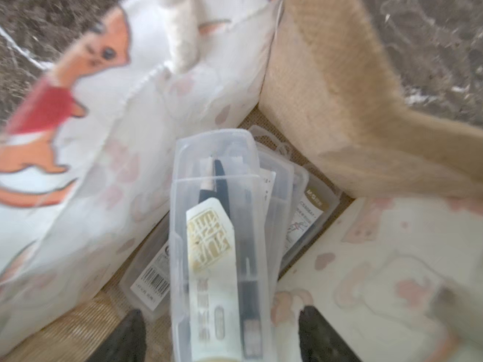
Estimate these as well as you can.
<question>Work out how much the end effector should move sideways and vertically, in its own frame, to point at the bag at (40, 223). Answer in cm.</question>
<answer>Left 6.5 cm / up 3.6 cm</answer>
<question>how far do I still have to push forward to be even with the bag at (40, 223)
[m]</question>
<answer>0.009 m</answer>
